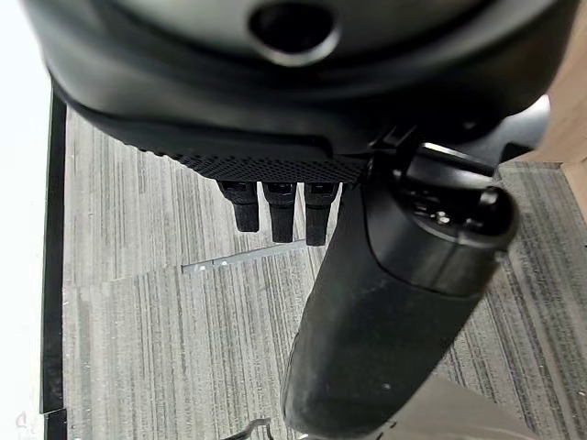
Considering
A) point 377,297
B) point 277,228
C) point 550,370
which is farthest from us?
point 550,370

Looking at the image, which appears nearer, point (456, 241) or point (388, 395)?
point (456, 241)

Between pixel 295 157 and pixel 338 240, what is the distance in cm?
2.5

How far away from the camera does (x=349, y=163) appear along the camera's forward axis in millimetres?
67

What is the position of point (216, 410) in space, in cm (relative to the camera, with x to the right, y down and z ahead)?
(-13.1, 26.2, 40.7)

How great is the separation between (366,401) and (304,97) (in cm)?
8.6

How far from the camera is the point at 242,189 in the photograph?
0.385ft

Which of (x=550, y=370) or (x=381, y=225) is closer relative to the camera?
(x=381, y=225)

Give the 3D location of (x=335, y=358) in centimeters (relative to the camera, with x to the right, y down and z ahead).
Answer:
(0.9, 3.9, 8.4)

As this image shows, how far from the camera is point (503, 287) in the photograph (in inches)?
16.60

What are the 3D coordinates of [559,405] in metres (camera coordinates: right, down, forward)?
(0.341, 0.236, 0.368)

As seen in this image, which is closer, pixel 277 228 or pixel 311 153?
pixel 311 153

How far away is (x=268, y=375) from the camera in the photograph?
16.22 inches

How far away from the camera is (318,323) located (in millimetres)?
88

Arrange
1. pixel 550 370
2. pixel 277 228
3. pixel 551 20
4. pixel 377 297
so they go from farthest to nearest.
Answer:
1. pixel 550 370
2. pixel 277 228
3. pixel 377 297
4. pixel 551 20

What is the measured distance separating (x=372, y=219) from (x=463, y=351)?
422 millimetres

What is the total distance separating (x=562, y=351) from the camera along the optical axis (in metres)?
0.390

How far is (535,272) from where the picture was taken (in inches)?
16.86

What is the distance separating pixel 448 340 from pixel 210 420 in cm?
45.4

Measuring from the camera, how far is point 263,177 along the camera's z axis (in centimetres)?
8.1

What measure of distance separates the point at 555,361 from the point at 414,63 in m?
0.519

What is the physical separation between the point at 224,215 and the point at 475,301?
1.568ft

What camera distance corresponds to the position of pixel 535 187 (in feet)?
1.560
